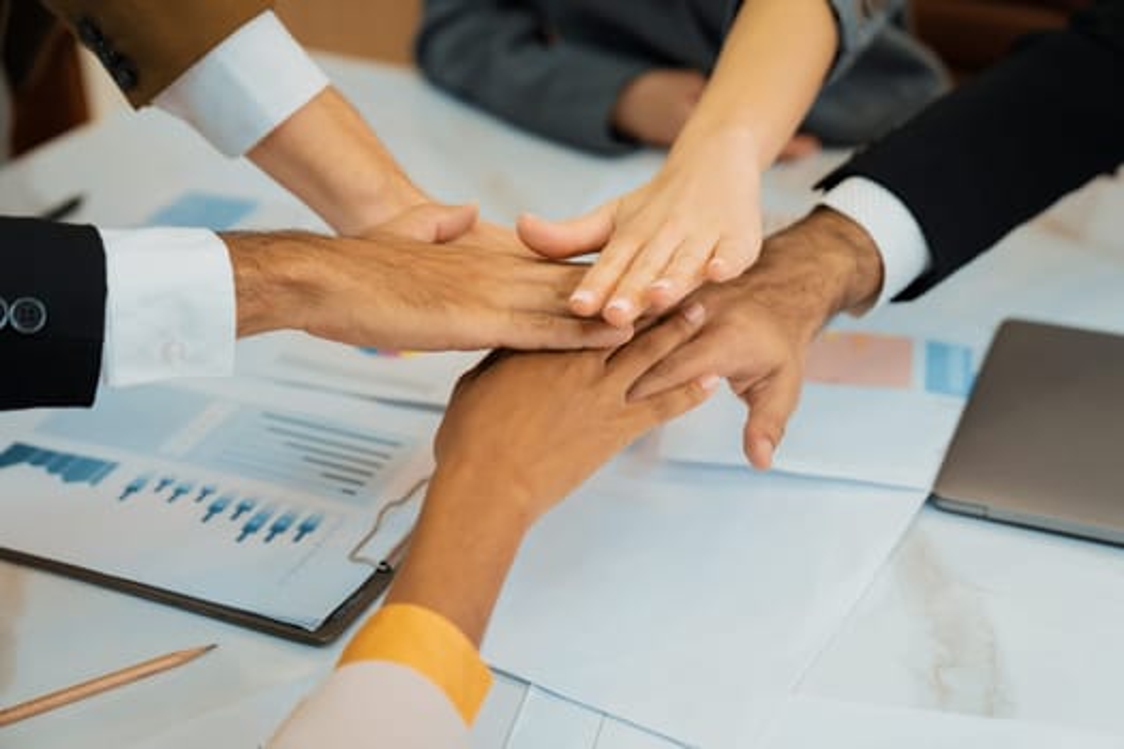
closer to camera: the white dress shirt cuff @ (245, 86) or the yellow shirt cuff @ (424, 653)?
It looks like the yellow shirt cuff is nearer.

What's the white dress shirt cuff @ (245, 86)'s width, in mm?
Approximately 94 millimetres.

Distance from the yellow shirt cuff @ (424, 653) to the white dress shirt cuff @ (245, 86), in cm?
About 51.3 centimetres apart.

